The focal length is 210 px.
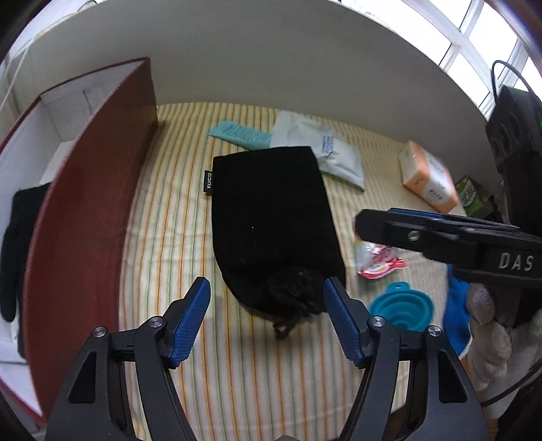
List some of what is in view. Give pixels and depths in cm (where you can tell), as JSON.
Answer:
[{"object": "black fabric pouch", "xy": [271, 220], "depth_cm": 15.9}, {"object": "red box", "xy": [91, 210], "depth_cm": 10.0}, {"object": "striped cloth", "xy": [176, 189], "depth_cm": 18.4}, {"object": "black glove", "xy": [17, 244]}, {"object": "teal comb", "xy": [236, 134], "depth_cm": 22.6}]

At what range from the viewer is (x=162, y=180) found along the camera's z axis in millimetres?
186

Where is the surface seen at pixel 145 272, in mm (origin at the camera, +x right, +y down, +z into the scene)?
(-97, 38, 144)

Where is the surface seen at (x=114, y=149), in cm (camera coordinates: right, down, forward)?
(-12.0, -5.9, 12.4)

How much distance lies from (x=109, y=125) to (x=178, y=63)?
0.514ft

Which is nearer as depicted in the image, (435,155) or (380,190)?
(380,190)

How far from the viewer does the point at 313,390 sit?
0.406ft

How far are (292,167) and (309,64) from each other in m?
0.161

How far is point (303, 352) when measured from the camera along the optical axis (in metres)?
0.139

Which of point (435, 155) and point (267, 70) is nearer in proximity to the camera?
point (267, 70)

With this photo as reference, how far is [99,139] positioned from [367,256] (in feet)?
0.784

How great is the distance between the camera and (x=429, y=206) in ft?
0.845

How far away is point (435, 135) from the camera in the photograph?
299mm

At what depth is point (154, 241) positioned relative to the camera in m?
0.158

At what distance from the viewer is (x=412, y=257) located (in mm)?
203

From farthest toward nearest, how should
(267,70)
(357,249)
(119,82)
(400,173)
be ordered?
(400,173) → (267,70) → (357,249) → (119,82)

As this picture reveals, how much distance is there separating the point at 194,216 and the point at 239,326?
0.099 metres

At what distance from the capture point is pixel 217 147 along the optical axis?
0.715 ft
